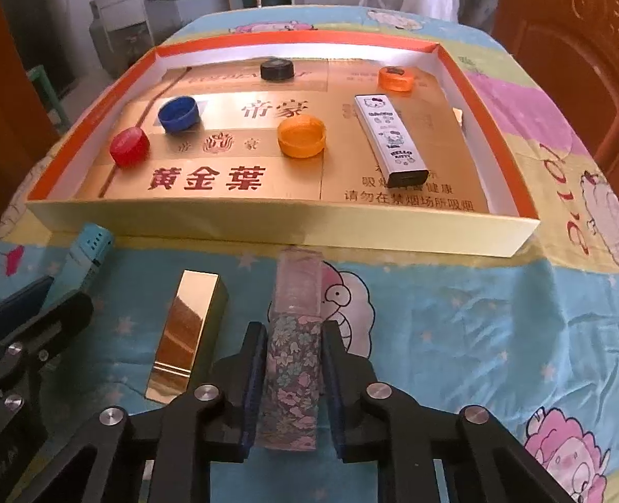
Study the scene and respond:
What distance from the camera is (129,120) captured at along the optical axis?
222 millimetres

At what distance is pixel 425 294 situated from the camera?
14.1 centimetres

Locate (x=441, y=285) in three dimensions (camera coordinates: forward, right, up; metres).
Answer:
(0.144, 0.064, -0.016)

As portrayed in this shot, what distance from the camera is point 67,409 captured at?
0.354 ft

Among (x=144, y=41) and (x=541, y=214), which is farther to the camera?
(x=144, y=41)

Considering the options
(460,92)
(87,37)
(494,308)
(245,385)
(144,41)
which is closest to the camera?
(245,385)

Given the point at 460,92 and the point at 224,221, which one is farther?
the point at 460,92

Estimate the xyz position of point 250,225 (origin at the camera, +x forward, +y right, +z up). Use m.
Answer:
(0.146, -0.027, 0.012)

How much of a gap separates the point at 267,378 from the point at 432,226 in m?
0.094

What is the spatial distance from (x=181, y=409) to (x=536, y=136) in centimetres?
31.8

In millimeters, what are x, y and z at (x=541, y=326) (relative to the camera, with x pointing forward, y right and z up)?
(125, 117, -38)

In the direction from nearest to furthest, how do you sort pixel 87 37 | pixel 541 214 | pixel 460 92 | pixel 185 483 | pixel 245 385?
1. pixel 185 483
2. pixel 245 385
3. pixel 541 214
4. pixel 460 92
5. pixel 87 37

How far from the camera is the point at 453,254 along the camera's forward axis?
153 mm

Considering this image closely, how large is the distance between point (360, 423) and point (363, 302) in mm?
71

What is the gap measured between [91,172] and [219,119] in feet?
0.354

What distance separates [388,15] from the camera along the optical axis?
405mm

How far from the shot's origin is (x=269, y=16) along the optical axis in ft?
1.320

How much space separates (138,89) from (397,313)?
29.9 centimetres

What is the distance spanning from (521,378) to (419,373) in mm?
53

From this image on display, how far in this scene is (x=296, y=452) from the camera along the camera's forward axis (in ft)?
0.347

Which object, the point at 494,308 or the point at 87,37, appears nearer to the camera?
the point at 494,308

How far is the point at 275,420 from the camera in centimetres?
9.7

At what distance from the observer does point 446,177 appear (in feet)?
0.595
